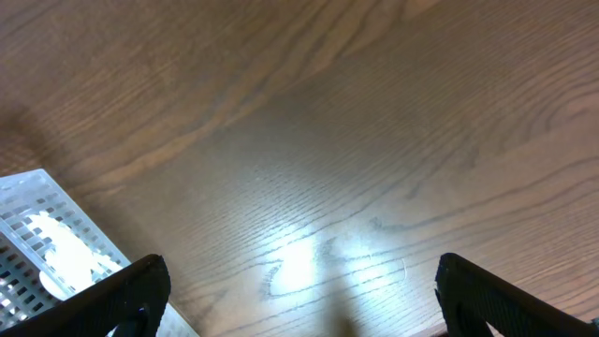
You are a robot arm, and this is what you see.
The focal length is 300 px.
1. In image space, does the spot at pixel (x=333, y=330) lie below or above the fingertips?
below
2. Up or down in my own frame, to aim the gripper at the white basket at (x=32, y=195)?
down
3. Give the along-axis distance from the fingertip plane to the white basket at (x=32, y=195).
about 21.3 cm
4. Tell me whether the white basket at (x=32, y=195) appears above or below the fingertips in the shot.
above
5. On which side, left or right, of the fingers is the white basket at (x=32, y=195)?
left
